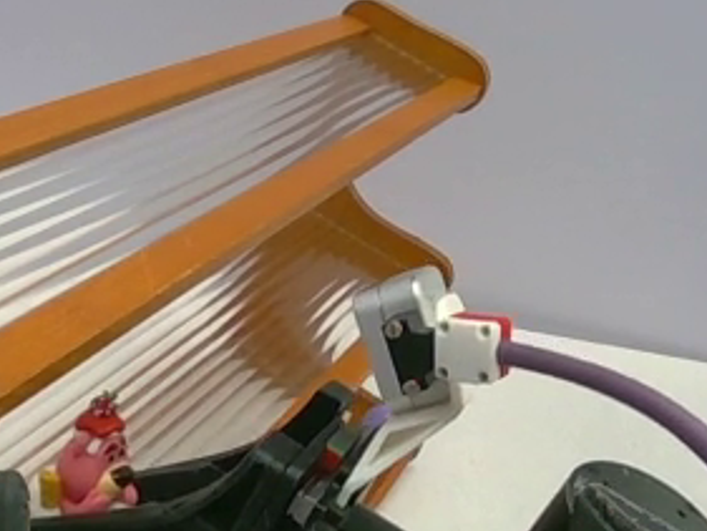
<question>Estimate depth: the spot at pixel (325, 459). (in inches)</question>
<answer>12.5in.</answer>
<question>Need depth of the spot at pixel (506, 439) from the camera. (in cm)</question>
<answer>87.4cm.</answer>
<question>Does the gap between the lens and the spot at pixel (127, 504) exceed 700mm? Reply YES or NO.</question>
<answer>NO.</answer>
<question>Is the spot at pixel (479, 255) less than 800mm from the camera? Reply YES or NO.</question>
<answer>NO.</answer>
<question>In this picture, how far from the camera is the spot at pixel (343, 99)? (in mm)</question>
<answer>562mm.</answer>
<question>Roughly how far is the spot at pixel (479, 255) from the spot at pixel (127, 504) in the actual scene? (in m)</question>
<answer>0.699m.</answer>
